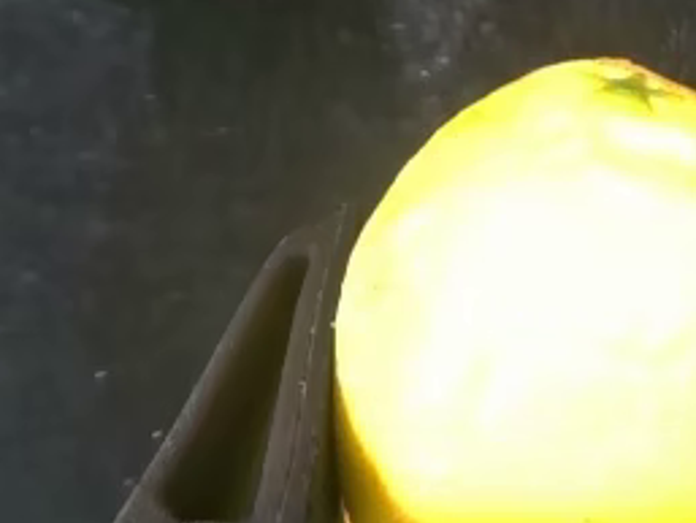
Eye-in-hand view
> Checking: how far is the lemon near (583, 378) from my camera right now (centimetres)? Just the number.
8.9
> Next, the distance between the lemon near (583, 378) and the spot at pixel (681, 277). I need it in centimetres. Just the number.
1.5
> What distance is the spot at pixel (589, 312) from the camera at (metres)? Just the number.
0.090
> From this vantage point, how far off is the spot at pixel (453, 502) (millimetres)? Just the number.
96
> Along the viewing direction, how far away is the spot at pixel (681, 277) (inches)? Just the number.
3.5
